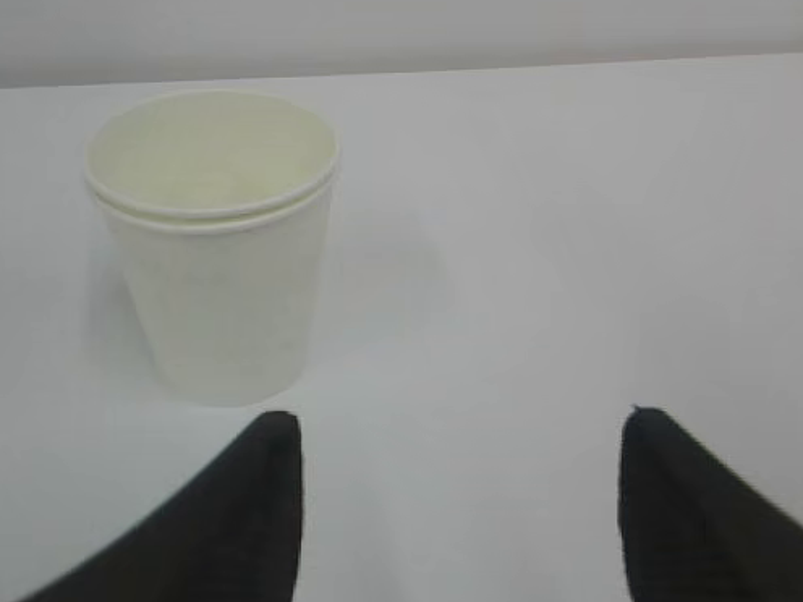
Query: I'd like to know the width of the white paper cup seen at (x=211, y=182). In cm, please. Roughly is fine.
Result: around 6 cm
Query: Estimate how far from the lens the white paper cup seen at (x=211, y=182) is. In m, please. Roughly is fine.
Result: around 0.26 m
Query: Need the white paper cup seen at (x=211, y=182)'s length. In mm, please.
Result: around 98 mm
